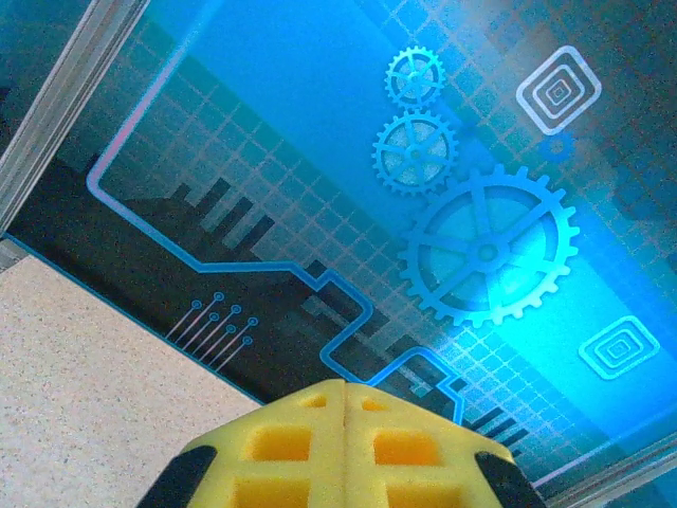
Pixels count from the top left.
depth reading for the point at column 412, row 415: 74 mm
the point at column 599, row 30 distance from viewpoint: 521 mm
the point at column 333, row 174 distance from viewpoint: 608 mm
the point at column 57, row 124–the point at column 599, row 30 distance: 728 mm
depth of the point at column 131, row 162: 600 mm
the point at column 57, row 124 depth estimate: 559 mm
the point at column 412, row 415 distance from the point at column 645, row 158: 697 mm
